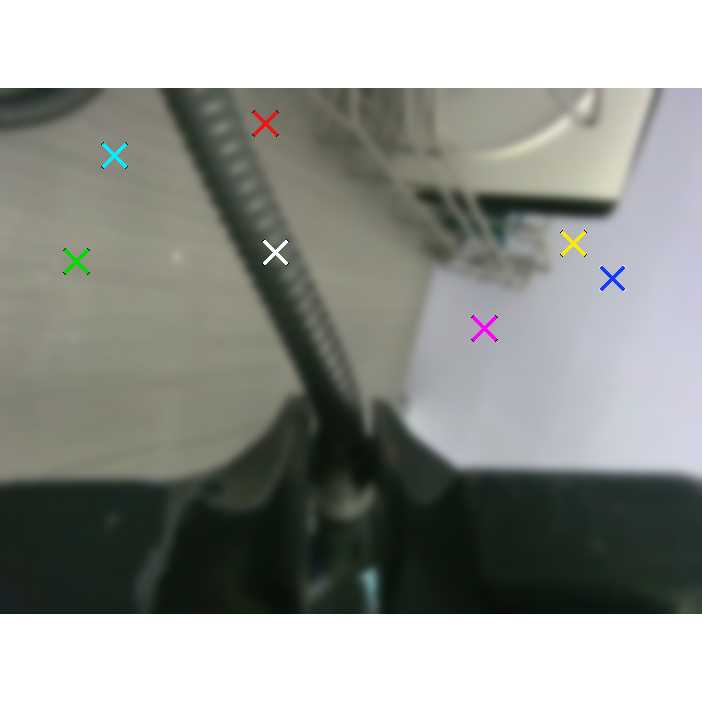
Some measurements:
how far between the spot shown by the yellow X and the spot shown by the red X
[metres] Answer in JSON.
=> {"answer_m": 0.529}
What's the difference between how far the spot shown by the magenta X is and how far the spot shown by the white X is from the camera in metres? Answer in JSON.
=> {"answer_m": 0.639}
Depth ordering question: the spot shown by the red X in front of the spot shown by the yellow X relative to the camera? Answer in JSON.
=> {"answer": true}
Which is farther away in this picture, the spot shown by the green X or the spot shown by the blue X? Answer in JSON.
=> {"answer": "spot shown by the blue X"}
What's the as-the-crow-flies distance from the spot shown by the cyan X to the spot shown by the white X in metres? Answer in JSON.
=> {"answer_m": 0.219}
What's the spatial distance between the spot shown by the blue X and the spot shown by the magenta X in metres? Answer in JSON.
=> {"answer_m": 0.204}
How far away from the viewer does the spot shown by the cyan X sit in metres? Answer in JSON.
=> {"answer_m": 0.251}
